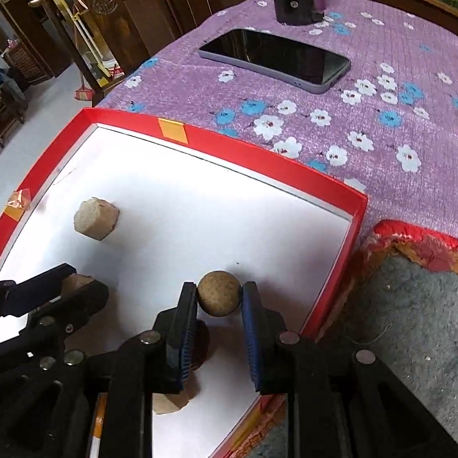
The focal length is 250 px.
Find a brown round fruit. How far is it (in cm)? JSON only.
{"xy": [219, 289], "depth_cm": 11.3}
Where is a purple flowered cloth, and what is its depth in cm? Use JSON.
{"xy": [385, 132], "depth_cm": 15.6}
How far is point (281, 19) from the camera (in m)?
0.257
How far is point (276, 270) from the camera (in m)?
0.134
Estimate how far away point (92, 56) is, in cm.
153.2
